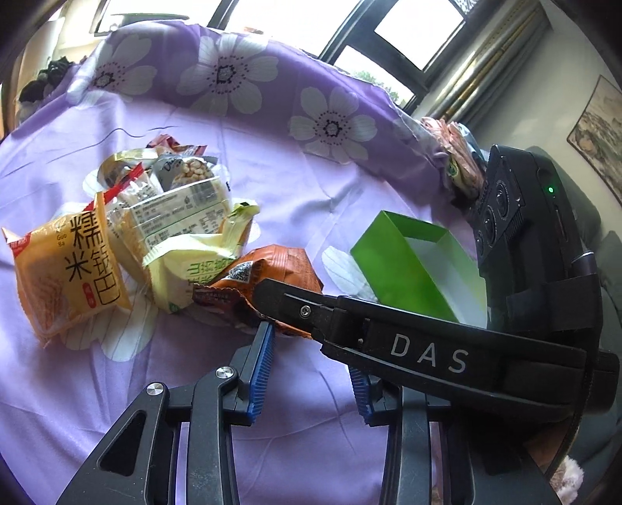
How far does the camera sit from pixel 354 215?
0.370 m

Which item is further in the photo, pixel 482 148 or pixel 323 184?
pixel 482 148

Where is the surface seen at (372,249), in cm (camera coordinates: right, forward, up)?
(7.3, 26.8, 1.9)

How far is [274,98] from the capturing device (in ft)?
1.466

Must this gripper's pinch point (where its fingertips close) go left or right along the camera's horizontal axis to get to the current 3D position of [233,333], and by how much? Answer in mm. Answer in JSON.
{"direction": "left", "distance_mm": 54}

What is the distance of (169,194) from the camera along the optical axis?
0.147 m

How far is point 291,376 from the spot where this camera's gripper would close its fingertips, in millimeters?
58

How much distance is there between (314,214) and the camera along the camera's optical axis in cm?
31.5

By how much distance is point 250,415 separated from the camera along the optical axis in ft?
0.209

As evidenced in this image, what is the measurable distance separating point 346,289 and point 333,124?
0.471 m

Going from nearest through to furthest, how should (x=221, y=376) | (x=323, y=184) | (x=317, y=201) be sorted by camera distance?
(x=221, y=376) < (x=317, y=201) < (x=323, y=184)

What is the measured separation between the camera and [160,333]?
0.136 m

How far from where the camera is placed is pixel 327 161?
471mm

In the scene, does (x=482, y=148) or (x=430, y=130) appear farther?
(x=482, y=148)

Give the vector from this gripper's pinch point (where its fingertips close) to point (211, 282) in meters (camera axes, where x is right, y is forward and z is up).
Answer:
(-0.057, 0.003, 0.025)

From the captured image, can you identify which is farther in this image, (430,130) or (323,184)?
(430,130)

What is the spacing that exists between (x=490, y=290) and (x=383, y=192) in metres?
0.449

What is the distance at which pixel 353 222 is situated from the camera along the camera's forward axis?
1.158ft

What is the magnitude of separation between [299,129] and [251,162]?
24.4cm

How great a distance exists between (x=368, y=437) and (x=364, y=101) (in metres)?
0.683

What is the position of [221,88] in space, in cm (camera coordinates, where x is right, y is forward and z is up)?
(-18.9, 39.2, 38.7)

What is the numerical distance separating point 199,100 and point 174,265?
1.554 feet

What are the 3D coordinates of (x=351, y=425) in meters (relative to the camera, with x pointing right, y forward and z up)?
(0.033, 0.151, -0.121)

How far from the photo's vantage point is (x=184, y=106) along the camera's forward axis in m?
0.358

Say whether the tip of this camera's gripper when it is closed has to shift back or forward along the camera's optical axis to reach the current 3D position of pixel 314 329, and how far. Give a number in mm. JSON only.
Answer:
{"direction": "back", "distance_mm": 51}

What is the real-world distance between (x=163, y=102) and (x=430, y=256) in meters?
0.599

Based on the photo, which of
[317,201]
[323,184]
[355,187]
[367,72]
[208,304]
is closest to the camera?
[208,304]
